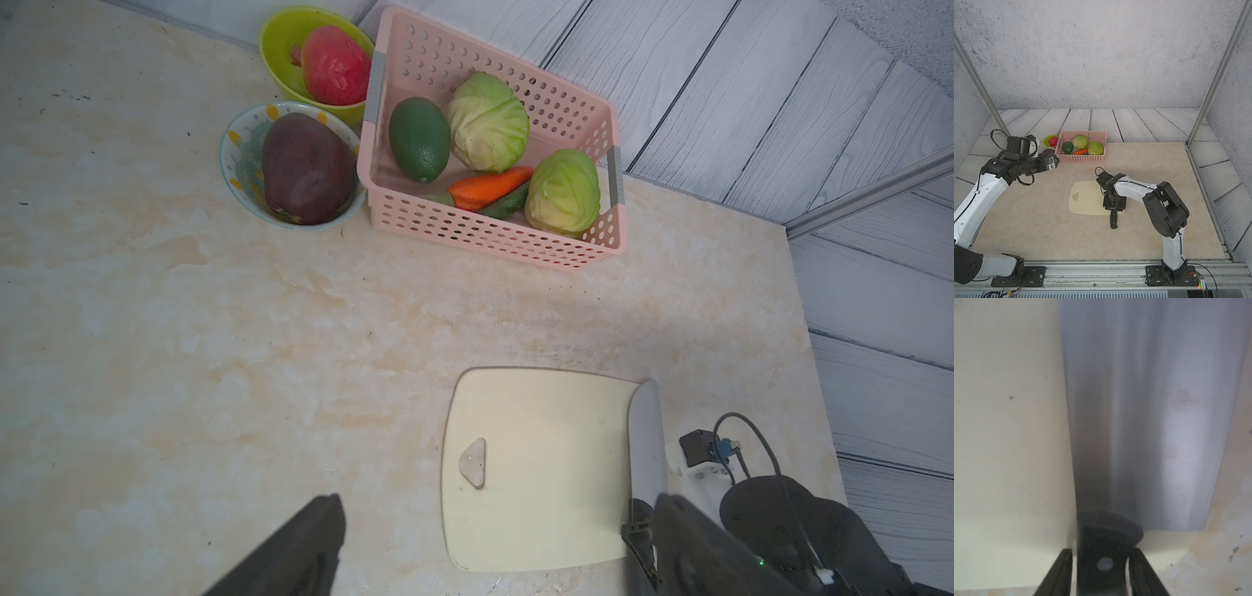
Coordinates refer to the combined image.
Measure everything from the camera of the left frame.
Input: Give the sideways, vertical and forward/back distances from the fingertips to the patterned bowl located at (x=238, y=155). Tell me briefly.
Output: Should be 0.216 m left, 0.067 m up and 0.257 m forward.
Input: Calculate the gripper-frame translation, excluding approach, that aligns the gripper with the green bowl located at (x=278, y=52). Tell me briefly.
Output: Just 0.209 m left and 0.152 m up.
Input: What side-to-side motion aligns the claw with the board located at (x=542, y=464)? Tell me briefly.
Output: For the board located at (x=542, y=464): 0.066 m right.
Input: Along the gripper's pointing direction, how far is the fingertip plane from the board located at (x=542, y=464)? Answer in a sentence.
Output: That'd be 0.195 m.
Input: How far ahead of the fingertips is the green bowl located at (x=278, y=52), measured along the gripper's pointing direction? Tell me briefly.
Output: Roughly 0.353 m ahead of the tips.
